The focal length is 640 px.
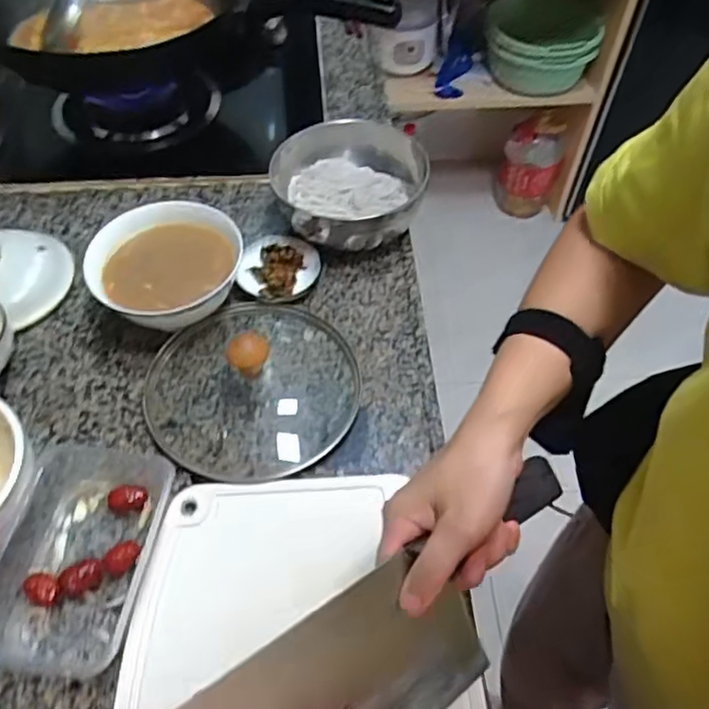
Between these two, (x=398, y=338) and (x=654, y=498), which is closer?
(x=654, y=498)

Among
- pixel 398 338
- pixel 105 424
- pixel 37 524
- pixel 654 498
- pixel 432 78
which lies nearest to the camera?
pixel 654 498

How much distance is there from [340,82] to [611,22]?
3.007 ft

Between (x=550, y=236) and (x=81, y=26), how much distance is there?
1.489m

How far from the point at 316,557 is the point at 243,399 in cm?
16.9

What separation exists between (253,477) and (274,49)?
2.572ft

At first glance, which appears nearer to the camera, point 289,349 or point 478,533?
point 478,533

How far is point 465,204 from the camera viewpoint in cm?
188.6

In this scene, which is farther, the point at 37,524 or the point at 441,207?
the point at 441,207

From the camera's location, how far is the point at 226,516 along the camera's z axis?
0.545 m

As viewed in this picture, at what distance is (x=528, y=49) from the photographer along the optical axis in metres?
1.556

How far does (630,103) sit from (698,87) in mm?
1634

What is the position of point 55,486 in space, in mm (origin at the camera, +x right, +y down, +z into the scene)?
(-267, 117, 564)

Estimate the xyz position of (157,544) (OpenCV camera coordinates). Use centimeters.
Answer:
(-16.3, 15.7, 52.4)

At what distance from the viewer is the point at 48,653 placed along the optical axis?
1.565 feet

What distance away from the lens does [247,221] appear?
78.6cm

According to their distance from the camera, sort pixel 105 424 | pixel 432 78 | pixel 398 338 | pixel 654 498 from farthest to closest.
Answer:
pixel 432 78
pixel 398 338
pixel 105 424
pixel 654 498

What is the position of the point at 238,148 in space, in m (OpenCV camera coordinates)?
(-0.171, -0.302, 0.941)

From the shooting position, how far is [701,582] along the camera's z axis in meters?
0.331

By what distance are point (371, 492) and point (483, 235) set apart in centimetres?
143.0

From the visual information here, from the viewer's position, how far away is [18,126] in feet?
3.403

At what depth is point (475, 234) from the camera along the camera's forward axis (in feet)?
6.085

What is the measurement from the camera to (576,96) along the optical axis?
1.703 metres
